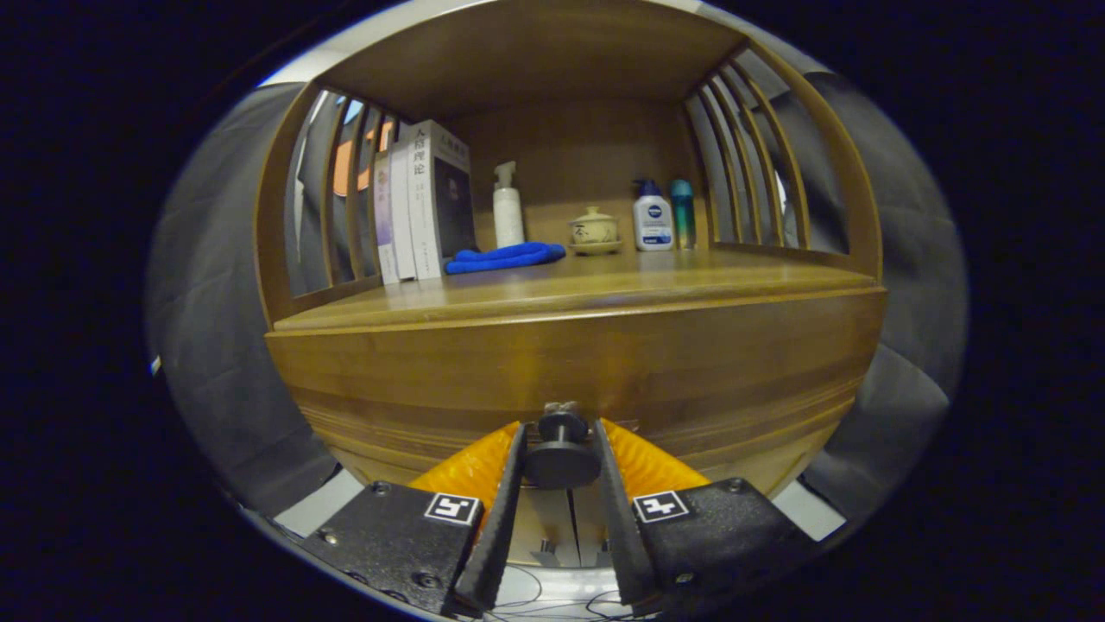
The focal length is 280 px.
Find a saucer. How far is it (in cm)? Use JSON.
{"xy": [596, 248], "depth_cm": 38.9}
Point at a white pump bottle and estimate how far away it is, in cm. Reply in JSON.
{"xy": [508, 212], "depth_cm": 40.7}
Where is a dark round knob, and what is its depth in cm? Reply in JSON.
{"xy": [562, 453], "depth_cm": 11.2}
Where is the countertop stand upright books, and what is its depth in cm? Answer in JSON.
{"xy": [423, 203], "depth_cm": 30.1}
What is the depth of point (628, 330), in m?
0.126
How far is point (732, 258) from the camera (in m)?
0.249
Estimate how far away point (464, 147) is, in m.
0.386
